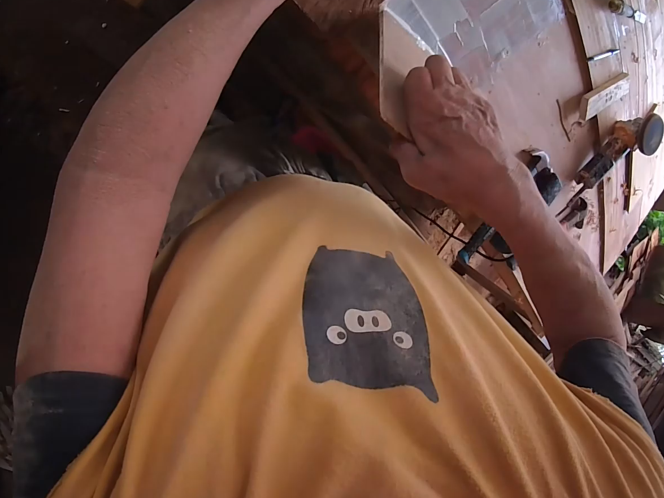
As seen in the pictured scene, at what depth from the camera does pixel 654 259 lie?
1950 millimetres

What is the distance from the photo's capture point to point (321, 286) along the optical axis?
0.692 feet

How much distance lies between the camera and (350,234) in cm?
26.1

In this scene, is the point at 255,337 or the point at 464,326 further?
the point at 464,326

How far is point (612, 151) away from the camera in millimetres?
601

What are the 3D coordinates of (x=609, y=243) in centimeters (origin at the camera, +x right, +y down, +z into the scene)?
(109.1, -0.8, 105.2)

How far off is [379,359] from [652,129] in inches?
35.26

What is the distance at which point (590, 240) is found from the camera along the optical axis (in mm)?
929

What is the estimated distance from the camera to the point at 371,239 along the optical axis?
261mm

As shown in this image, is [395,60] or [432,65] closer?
[432,65]

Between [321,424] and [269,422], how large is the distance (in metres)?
0.023

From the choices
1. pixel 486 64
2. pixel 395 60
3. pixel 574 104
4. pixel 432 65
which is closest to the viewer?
pixel 432 65

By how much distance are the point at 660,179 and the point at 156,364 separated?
180.9cm

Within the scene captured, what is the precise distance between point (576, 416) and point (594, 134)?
782mm

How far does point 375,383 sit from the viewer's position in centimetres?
16.4

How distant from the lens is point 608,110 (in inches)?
22.88

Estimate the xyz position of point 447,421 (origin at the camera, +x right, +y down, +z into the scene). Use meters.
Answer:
(0.052, 0.083, 0.143)

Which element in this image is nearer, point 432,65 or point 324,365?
point 324,365

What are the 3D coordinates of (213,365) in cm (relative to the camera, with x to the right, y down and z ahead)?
(-5.7, 5.5, 15.1)

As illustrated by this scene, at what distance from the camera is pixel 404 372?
0.549 feet

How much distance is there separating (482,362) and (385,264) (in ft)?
0.311

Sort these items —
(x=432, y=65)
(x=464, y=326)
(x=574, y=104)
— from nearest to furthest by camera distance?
(x=464, y=326) < (x=432, y=65) < (x=574, y=104)

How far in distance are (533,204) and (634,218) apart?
1.360 m
